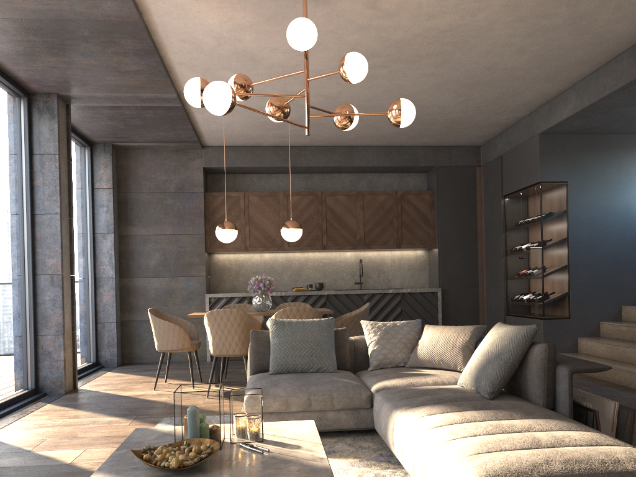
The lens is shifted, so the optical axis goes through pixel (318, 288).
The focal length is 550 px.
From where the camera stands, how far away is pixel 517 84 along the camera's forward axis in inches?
223

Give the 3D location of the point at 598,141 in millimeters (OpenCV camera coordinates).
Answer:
(3335, -1747, 6523)

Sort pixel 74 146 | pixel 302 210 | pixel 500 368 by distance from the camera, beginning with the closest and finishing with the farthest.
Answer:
pixel 500 368
pixel 74 146
pixel 302 210

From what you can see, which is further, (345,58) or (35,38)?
(35,38)

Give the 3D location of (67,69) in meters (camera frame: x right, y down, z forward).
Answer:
(-2.23, -1.95, 4.89)

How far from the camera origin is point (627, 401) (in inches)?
181

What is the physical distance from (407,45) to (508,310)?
4.05 m

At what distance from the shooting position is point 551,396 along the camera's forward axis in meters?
2.95

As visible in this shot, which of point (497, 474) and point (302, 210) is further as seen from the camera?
point (302, 210)

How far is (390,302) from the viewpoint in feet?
26.1

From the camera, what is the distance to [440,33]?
4453 mm

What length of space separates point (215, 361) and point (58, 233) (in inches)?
80.5

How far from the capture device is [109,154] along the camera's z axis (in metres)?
7.36

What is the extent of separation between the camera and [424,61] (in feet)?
16.5

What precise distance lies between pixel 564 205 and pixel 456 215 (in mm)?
1843

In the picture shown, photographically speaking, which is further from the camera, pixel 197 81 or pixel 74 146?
pixel 74 146

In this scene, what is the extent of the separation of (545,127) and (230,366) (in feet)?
15.7

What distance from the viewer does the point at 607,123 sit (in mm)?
6083

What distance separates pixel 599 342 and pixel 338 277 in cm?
376

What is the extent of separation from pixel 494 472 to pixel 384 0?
335 centimetres

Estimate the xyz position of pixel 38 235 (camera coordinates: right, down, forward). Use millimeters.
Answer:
(-2768, -532, 5438)

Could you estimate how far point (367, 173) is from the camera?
8.50m

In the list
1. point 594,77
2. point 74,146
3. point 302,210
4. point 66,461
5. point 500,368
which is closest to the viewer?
point 500,368
